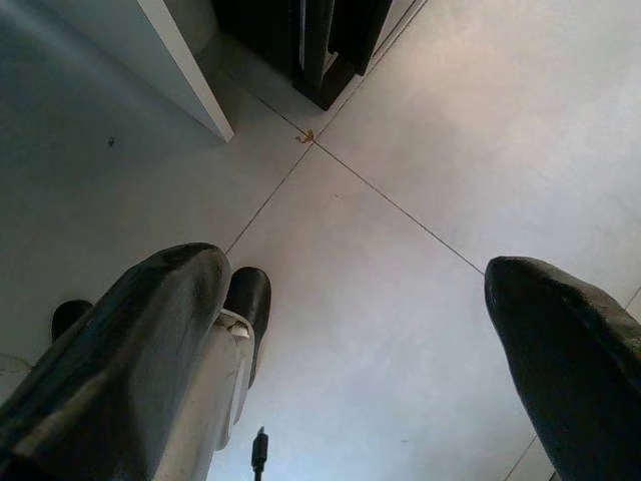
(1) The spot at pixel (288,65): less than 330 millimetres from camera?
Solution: No
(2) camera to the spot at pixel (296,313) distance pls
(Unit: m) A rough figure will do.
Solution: 0.63 metres or so.
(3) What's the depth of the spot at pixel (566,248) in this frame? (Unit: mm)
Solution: About 653 millimetres.
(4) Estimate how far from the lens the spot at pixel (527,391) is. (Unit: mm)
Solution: It's 84 millimetres away.
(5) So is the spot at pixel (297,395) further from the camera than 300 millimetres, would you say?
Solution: Yes
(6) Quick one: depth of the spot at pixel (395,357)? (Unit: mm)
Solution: Around 632 millimetres.
